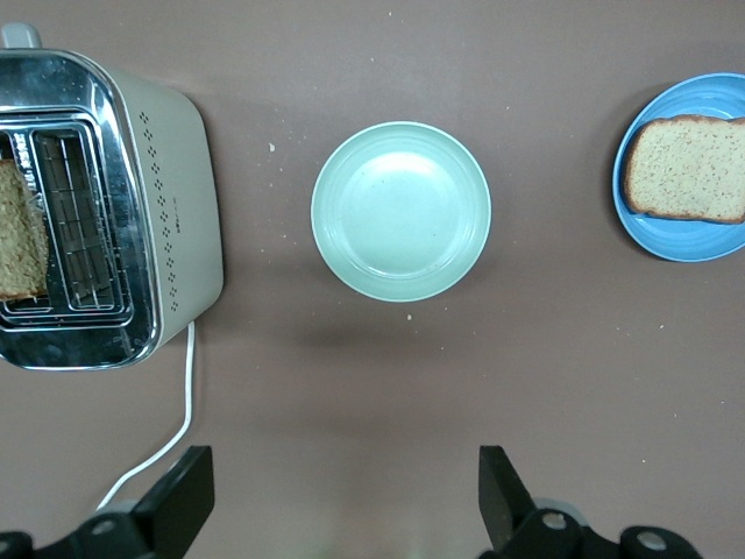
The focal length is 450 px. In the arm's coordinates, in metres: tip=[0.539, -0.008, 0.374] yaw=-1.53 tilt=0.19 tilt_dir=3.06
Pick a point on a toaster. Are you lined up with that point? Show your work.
Toaster: at (107, 146)
Where the gripper would land: (375, 248)
Error right in the image ≈ -0.190 m
Error up in the image ≈ 0.116 m
Image right, in the arm's axes = (cos(yaw), sin(yaw)) = (cos(-1.53), sin(-1.53)) = (0.041, -0.999)
Image up, in the arm's axes = (-sin(yaw), cos(yaw)) = (0.999, 0.041)
Move = error right × image right + error up × image up = -0.190 × (0.041, -0.999) + 0.116 × (0.999, 0.041) = (0.108, 0.195) m
Goal = tip + move = (0.539, -0.008) + (0.108, 0.195) = (0.647, 0.187) m
Length of the move = √(0.108² + 0.195²) = 0.223 m
Lined up (within 0.02 m)? 0.223 ≥ 0.02, so no
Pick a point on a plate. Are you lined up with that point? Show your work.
Plate: at (402, 204)
Where the gripper would land: (375, 248)
Error right in the image ≈ 0.032 m
Error up in the image ≈ 0.050 m
Image right, in the arm's axes = (cos(yaw), sin(yaw)) = (cos(-1.53), sin(-1.53)) = (0.041, -0.999)
Image up, in the arm's axes = (-sin(yaw), cos(yaw)) = (0.999, 0.041)
Move = error right × image right + error up × image up = 0.032 × (0.041, -0.999) + 0.050 × (0.999, 0.041) = (0.051, -0.030) m
Goal = tip + move = (0.539, -0.008) + (0.051, -0.030) = (0.590, -0.038) m
Length of the move = √(0.051² + (-0.030)²) = 0.059 m
Lined up (within 0.02 m)? 0.059 ≥ 0.02, so no
